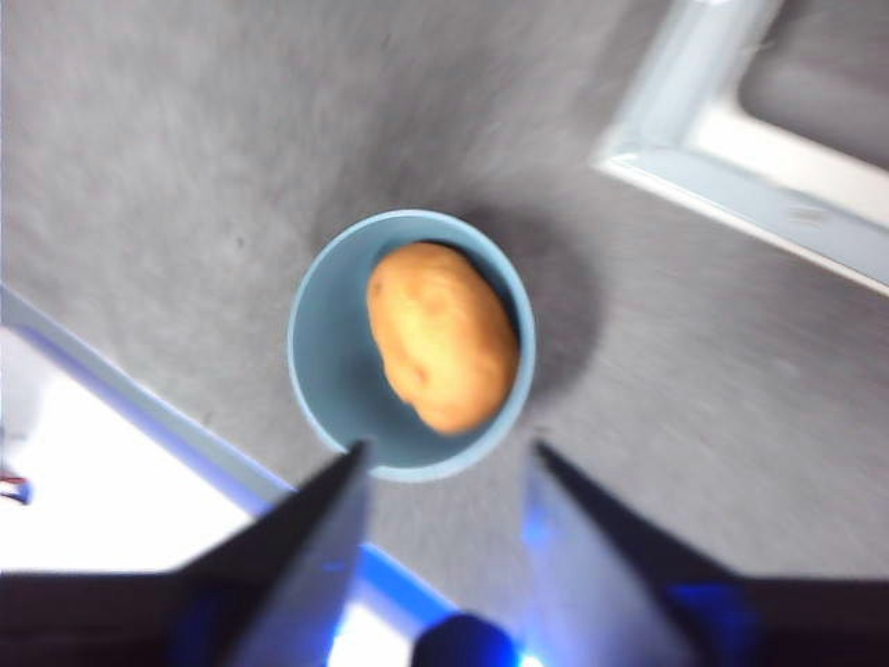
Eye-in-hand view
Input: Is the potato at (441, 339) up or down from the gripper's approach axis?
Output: down
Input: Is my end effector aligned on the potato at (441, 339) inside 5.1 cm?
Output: yes
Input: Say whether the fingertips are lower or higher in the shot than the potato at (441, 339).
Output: lower
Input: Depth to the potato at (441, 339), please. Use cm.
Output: 27.1
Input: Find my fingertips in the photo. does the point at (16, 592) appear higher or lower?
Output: lower
